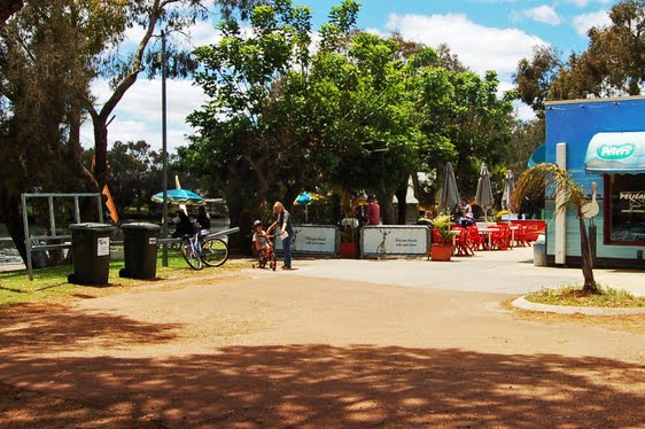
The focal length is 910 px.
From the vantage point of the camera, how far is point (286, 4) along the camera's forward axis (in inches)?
1081

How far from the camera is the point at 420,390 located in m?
7.09

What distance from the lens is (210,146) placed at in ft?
84.1

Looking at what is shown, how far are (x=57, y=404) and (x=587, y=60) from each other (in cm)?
4556

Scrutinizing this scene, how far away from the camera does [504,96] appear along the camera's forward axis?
4017 cm

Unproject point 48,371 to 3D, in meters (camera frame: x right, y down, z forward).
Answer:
(-2.40, 1.37, 8.38)

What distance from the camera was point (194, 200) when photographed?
129ft

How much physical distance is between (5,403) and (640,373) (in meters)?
5.19

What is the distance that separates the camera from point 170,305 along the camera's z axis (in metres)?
14.4

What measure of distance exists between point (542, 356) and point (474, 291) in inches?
285

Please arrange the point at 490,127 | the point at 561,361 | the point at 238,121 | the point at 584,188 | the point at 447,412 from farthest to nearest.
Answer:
the point at 490,127, the point at 238,121, the point at 584,188, the point at 561,361, the point at 447,412

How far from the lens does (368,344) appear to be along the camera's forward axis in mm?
10009

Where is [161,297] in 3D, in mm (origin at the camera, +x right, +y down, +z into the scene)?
(-2648, 1364, 15483)

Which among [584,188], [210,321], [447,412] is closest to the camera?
[447,412]

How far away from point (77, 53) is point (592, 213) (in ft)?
59.7

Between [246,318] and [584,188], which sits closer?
[246,318]

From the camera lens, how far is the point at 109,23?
3029 centimetres

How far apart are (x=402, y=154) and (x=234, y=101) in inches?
197

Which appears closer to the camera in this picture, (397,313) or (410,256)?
(397,313)

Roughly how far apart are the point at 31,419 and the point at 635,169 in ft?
51.8

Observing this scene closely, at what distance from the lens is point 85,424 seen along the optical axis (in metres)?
6.11

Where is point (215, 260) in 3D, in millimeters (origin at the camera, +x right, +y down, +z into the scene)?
(-2475, 1068, 21611)

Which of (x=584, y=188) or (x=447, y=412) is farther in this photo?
(x=584, y=188)
